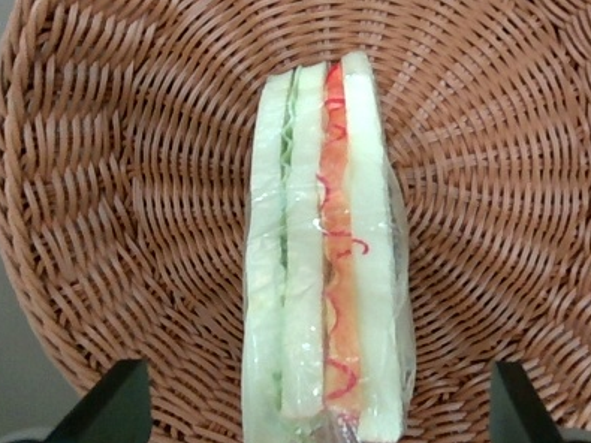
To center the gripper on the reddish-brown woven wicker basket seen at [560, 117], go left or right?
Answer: Measured against the claw, the reddish-brown woven wicker basket seen at [560, 117] lies right.
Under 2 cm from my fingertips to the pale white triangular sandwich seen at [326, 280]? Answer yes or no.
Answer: No
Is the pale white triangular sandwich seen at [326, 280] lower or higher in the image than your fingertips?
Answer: The pale white triangular sandwich seen at [326, 280] is higher in the image.
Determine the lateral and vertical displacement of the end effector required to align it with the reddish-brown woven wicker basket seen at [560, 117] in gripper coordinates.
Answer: The sideways and vertical offset from the gripper's axis to the reddish-brown woven wicker basket seen at [560, 117] is 0.098 m to the right and 0.066 m up.
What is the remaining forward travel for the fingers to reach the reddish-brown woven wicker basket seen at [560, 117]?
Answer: In the gripper's forward direction, the gap from the tips to the reddish-brown woven wicker basket seen at [560, 117] measures 0.105 m.
